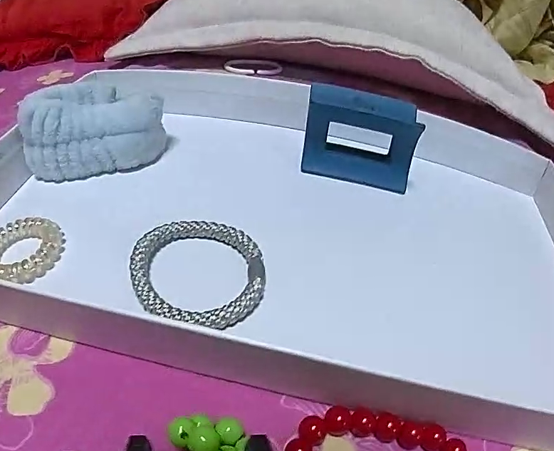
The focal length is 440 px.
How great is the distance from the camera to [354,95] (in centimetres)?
25.0

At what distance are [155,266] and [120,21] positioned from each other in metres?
0.374

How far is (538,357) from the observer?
0.178 m

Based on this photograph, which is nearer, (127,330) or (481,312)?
(127,330)

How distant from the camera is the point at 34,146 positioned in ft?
0.714

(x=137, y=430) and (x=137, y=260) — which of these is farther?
(x=137, y=260)

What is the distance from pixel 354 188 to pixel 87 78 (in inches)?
7.92

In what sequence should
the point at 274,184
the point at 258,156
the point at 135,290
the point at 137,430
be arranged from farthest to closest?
the point at 258,156
the point at 274,184
the point at 135,290
the point at 137,430

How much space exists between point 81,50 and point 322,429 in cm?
46.1

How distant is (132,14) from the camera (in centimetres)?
43.4

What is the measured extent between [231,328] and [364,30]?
0.308 metres

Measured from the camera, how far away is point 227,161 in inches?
10.23

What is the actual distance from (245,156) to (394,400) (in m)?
0.176

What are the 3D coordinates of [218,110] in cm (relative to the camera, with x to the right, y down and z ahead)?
(-3.8, -8.3, 30.6)

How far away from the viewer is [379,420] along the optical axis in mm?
138

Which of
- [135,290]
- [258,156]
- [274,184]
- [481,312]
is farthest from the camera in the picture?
[258,156]

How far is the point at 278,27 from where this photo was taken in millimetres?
368

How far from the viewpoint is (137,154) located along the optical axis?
239 mm

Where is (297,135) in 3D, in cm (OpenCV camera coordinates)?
(1.5, -6.2, 29.7)

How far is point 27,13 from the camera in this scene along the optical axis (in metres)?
0.426

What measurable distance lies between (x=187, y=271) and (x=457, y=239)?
0.489ft

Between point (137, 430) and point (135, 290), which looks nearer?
point (137, 430)

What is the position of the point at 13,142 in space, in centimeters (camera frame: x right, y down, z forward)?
(-14.7, -5.7, 22.1)
